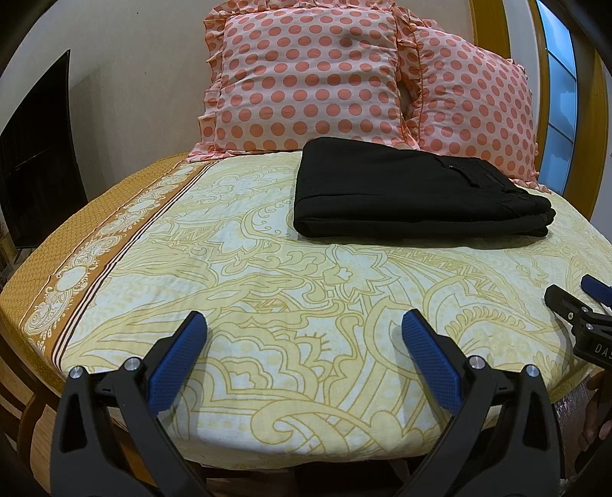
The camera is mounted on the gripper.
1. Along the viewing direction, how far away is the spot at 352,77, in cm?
38.5 centimetres
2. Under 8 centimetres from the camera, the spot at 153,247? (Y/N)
N
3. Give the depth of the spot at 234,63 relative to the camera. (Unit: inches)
15.1 inches
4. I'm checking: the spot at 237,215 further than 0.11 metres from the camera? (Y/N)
Y
